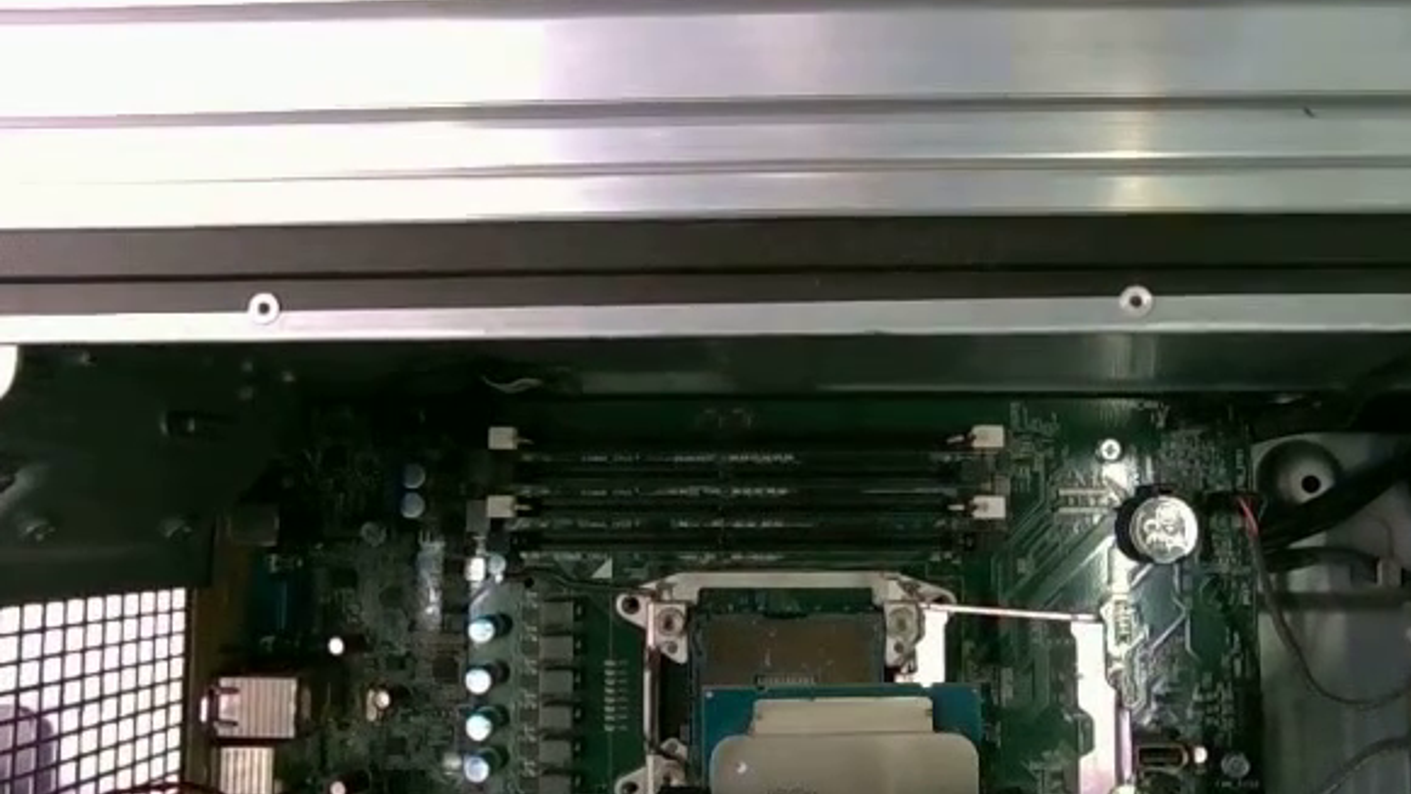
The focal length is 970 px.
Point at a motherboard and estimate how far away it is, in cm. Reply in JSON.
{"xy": [503, 598], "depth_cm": 29.7}
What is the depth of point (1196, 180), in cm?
32.1
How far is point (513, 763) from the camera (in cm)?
29.2
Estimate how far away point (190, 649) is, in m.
0.263
